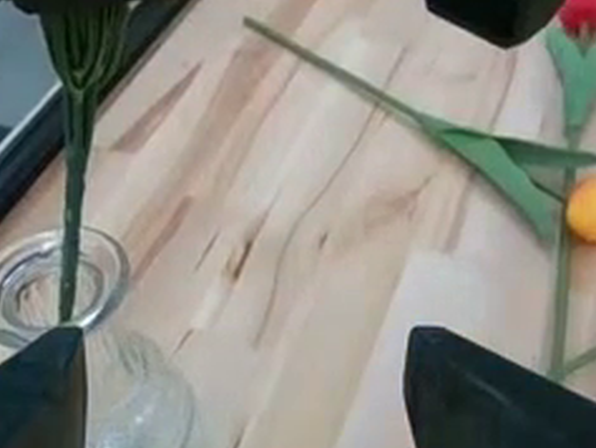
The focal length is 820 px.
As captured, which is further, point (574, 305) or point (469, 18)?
point (574, 305)

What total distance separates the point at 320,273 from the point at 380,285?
0.103ft

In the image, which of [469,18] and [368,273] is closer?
[469,18]

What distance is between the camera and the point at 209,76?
1.838 ft

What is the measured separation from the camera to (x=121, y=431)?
0.905ft

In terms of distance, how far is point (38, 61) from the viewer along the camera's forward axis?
2.145m

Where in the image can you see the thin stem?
(74, 195)

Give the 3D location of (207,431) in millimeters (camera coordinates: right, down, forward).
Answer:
(-41, 93, 362)

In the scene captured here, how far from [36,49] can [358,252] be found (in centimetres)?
197.4

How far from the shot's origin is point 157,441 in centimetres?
28.7

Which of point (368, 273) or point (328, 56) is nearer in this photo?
point (368, 273)

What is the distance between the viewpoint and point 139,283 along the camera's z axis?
1.398 feet

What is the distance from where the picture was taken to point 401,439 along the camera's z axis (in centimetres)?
35.8

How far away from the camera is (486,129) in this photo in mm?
504

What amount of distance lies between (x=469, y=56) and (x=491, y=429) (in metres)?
0.497

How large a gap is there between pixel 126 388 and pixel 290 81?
31.1 centimetres

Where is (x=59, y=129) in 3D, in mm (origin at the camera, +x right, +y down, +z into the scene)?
(-154, -61, 507)

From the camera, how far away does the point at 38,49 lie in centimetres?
218.7
